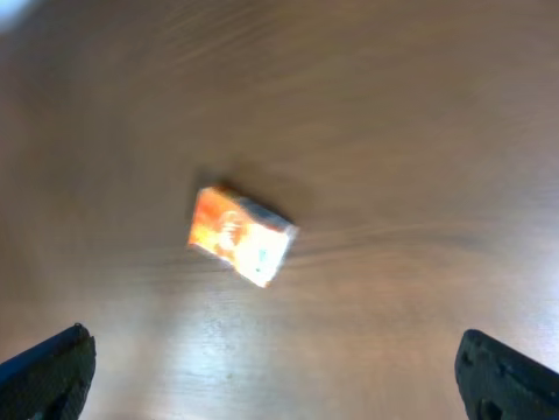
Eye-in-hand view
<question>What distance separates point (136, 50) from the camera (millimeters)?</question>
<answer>299 millimeters</answer>
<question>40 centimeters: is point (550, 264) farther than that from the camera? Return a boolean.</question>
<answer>false</answer>
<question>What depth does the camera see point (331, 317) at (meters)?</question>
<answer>0.308 meters</answer>
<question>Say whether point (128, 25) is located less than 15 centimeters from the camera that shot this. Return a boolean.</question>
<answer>false</answer>
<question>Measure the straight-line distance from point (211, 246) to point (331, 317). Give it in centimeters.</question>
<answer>11.3 centimeters</answer>
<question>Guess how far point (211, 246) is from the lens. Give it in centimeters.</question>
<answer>29.9 centimeters</answer>
